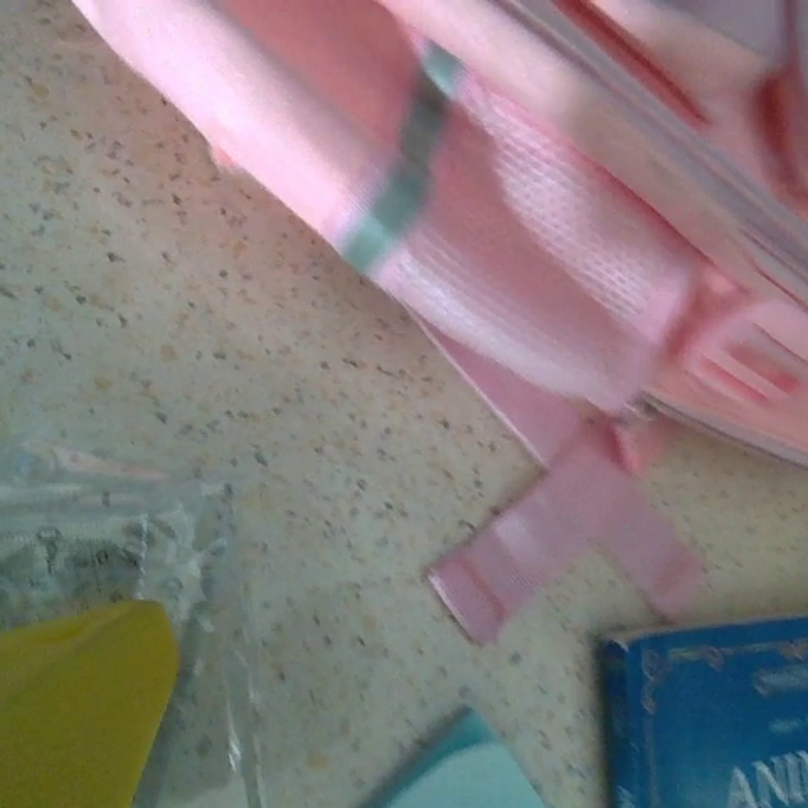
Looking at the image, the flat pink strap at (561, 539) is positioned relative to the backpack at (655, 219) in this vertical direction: down.
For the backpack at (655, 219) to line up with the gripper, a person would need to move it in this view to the left.
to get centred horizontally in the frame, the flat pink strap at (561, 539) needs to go left.
